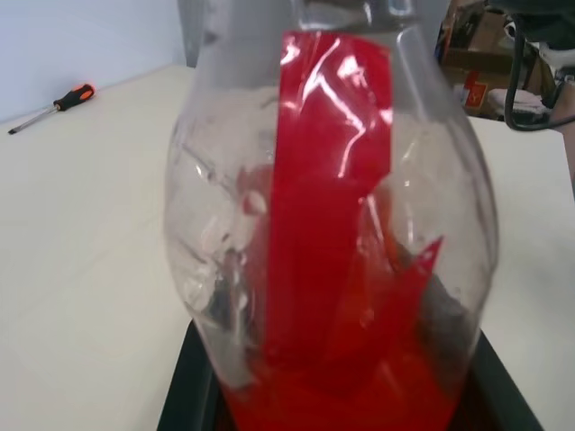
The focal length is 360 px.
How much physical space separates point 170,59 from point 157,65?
5.1cm

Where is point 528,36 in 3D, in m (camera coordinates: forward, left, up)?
(0.240, -0.166, 0.124)

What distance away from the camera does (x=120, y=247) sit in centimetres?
33.7

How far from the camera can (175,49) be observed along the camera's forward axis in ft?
2.953

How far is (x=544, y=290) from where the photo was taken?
0.281 m

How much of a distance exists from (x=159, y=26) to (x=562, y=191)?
87.2 centimetres

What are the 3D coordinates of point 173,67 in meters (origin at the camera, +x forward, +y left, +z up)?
(0.831, 0.269, 0.350)

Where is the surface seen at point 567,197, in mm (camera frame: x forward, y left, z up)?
(381, -305, 20)

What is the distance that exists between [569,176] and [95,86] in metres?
0.818

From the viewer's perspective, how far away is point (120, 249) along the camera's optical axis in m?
0.335

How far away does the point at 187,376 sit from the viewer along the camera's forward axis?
0.066 meters

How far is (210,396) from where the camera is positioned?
65 millimetres

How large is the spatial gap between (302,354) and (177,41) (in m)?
0.998

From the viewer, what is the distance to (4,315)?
28.0 cm

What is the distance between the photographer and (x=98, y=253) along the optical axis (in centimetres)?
33.3

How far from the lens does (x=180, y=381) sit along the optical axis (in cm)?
6.6
